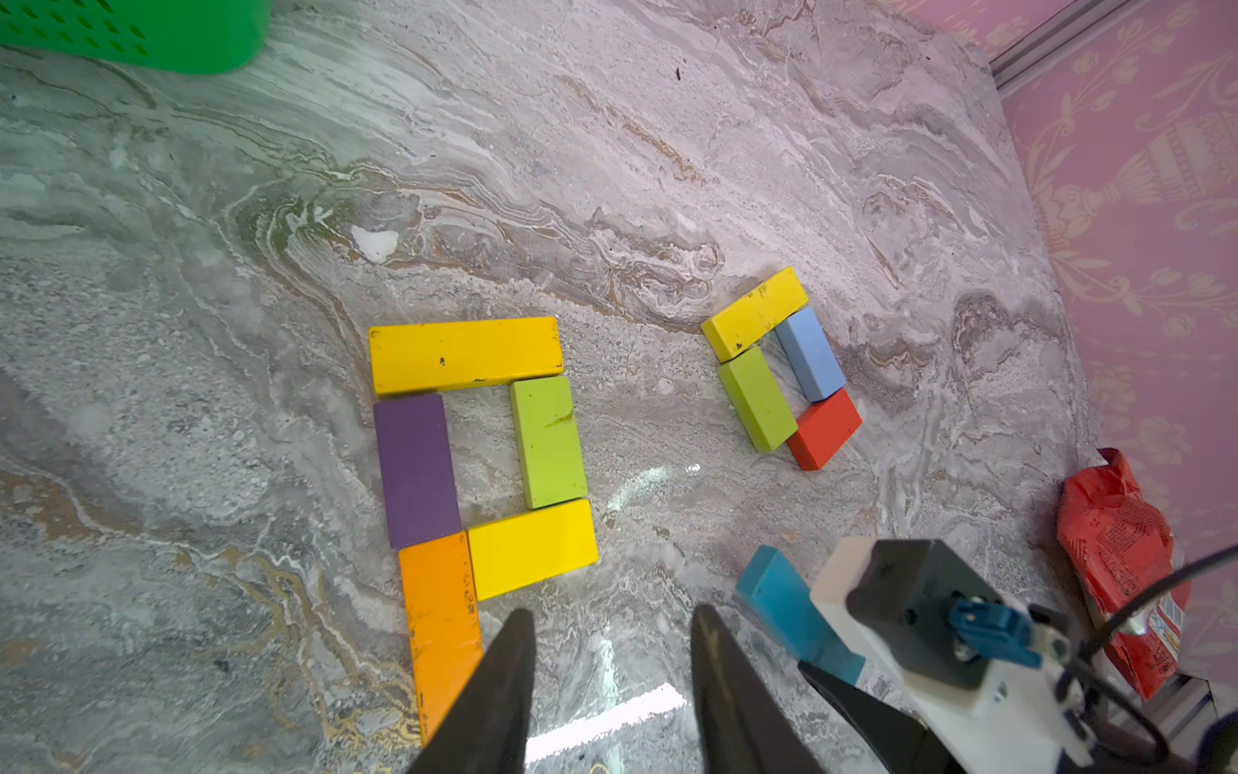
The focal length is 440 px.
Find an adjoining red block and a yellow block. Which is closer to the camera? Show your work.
Adjoining red block: pixel (832, 420), depth ≈ 30.7 cm
Yellow block: pixel (445, 356), depth ≈ 20.9 cm
Comparison: 20.9 < 30.7
Closer to the camera: yellow block
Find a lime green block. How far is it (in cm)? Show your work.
Location: (552, 463)
Edges: (519, 446), (578, 437)
Size in pixels = √((578 − 519)² + (446 − 437)²) = 60 px
Real size ≈ 3.0 cm
Distance = focal length × real size / size in pixels = 440 × 3.0 / 60 = 22.0 cm
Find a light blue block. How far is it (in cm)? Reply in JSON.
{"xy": [806, 345], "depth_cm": 31.2}
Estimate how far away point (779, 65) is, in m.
0.39
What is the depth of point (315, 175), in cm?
21.7
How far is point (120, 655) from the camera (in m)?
0.16
